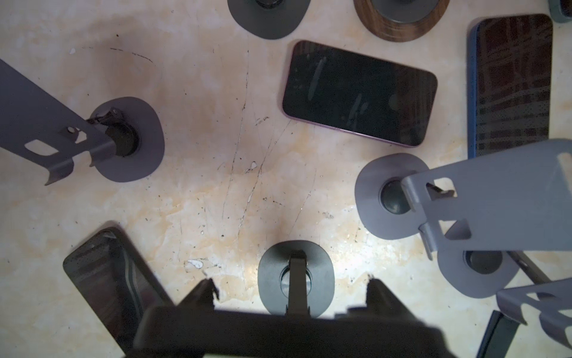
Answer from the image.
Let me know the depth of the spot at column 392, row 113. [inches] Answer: 7.9in.
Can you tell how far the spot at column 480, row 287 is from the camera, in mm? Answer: About 211mm from the camera.
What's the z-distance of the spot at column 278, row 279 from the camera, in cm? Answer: Around 21.8cm.
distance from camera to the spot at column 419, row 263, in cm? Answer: 21.4cm, roughly.
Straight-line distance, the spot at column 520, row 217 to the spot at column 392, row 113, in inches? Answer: It's about 4.8in.
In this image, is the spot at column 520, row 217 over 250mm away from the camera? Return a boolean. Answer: False
